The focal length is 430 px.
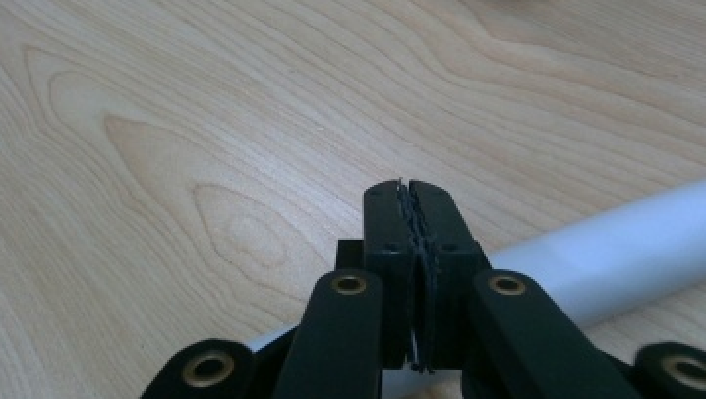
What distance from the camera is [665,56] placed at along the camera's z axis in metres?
0.151

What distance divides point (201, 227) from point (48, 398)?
0.207 ft

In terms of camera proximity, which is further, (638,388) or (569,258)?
(569,258)

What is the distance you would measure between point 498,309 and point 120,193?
0.462 ft

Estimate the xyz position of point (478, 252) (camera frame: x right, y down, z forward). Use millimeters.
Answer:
(23, 9, 76)

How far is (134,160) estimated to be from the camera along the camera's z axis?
0.162 metres

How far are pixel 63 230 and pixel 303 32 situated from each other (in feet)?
0.389

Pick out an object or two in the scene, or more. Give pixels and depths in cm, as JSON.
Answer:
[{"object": "white stick", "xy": [640, 242], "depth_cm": 10.9}]

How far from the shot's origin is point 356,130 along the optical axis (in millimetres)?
154

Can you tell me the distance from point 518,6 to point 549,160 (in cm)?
7.4

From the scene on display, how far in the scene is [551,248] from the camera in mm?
93

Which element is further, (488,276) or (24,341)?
(24,341)

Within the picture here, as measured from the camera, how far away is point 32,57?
197 millimetres

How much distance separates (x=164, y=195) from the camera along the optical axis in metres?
0.153

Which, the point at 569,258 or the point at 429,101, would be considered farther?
the point at 429,101

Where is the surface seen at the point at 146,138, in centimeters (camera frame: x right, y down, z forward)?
(-7.9, -2.4, 16.6)

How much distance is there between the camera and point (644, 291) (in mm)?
108

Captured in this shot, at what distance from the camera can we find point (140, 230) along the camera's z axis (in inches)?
5.81
